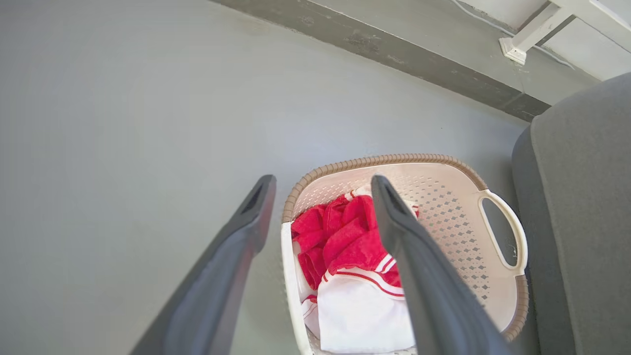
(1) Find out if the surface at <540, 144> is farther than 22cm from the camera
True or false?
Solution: True
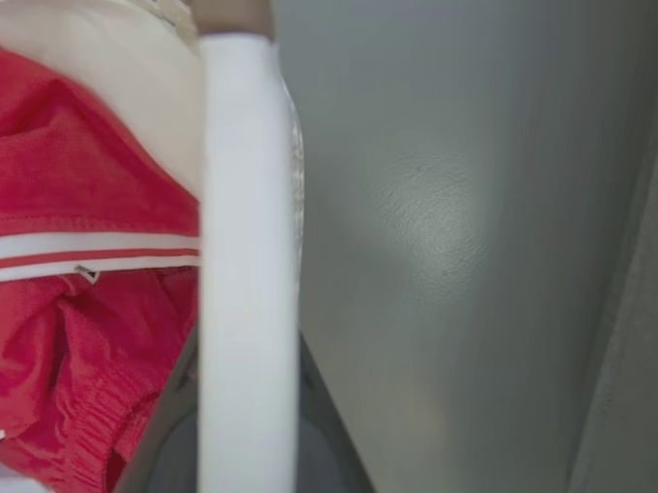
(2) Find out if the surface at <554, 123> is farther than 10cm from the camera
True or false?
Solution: True
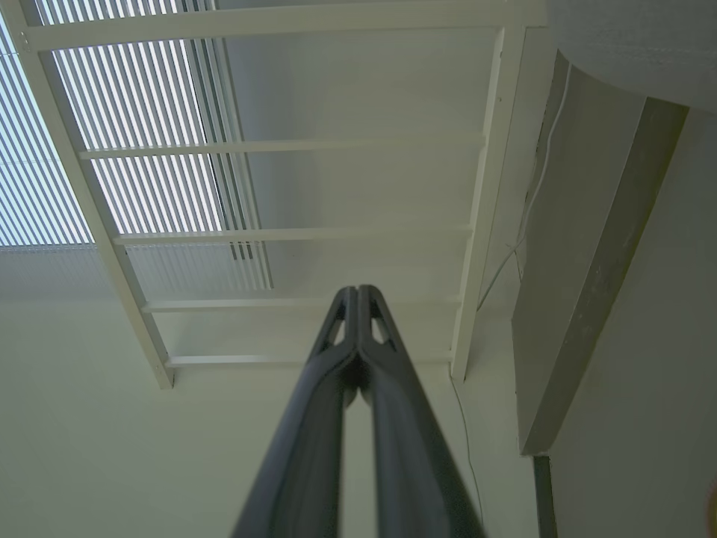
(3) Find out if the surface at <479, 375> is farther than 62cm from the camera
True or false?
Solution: True
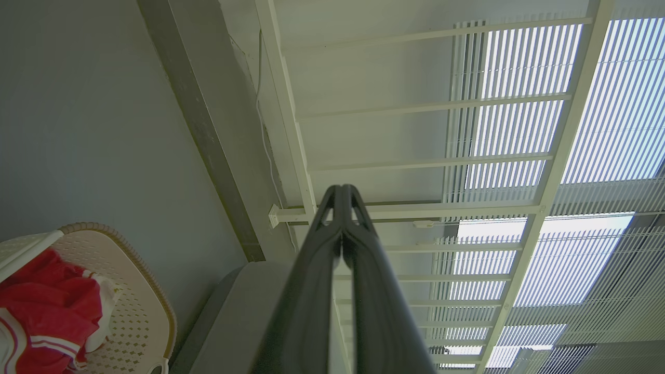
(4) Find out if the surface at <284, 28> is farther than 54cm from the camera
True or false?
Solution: True
